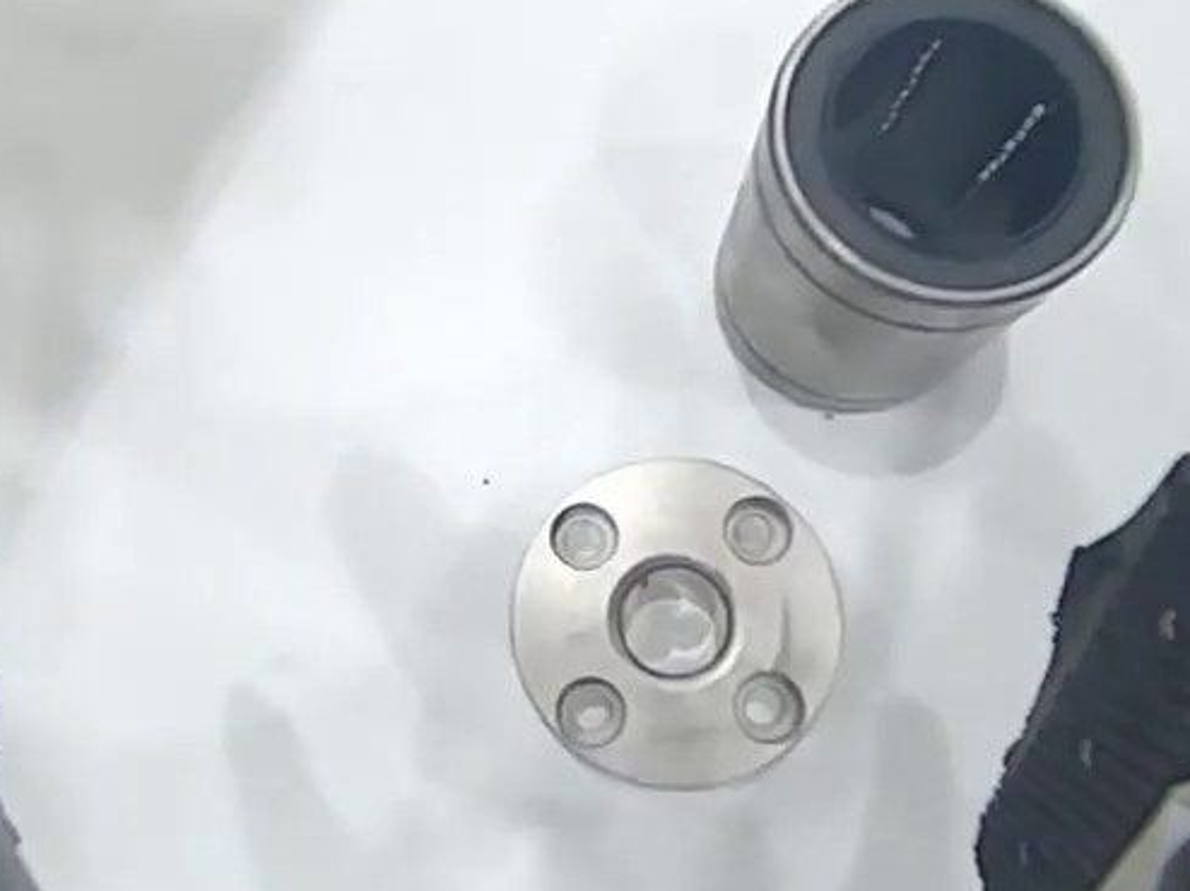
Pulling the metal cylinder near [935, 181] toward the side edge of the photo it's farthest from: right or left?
left

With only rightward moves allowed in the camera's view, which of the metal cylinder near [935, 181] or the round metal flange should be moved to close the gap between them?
the round metal flange

